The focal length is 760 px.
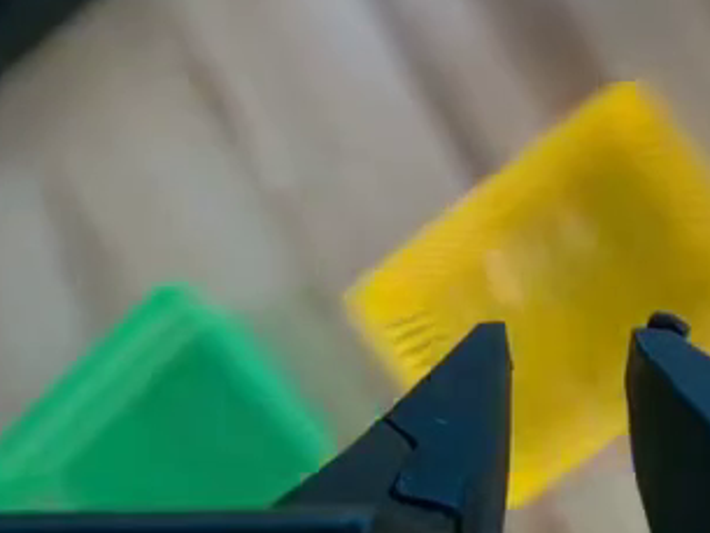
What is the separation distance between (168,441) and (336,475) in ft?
1.204

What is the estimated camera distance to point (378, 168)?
386 mm

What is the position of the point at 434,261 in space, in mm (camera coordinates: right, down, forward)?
(37, -2, 348)

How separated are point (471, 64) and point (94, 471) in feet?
0.939

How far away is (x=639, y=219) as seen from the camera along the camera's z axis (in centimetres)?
34.5

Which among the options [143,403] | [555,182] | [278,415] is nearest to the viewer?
[555,182]

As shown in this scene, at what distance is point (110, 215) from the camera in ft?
1.415

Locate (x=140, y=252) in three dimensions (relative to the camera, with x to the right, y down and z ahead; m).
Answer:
(-0.110, -0.008, 0.425)

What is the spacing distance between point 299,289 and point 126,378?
0.303 feet

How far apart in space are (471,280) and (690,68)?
0.149 meters

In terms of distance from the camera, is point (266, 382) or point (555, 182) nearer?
point (555, 182)

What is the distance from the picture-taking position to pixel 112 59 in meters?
0.436

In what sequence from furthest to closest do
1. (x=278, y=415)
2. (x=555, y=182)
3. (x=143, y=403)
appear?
(x=143, y=403) → (x=278, y=415) → (x=555, y=182)

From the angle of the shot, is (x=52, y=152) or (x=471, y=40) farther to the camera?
(x=52, y=152)

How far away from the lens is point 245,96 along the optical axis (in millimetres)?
411

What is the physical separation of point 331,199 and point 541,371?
13.7 centimetres

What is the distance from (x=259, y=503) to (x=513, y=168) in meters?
0.213

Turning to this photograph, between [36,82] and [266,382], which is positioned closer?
[266,382]

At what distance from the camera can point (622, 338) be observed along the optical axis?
1.131ft

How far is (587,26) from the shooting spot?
356mm

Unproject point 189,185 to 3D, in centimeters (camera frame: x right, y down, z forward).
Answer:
(-8.4, -4.4, 41.8)

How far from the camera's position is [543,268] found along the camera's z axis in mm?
358

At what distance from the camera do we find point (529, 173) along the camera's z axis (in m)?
0.319
